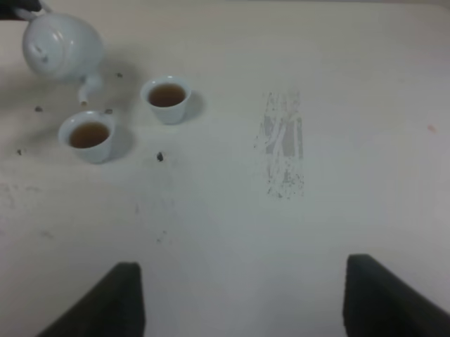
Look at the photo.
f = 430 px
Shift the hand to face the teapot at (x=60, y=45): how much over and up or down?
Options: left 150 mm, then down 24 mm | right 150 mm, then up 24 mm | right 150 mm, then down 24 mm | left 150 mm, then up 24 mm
left 150 mm, then up 24 mm
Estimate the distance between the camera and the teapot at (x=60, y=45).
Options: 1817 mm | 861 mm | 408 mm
408 mm
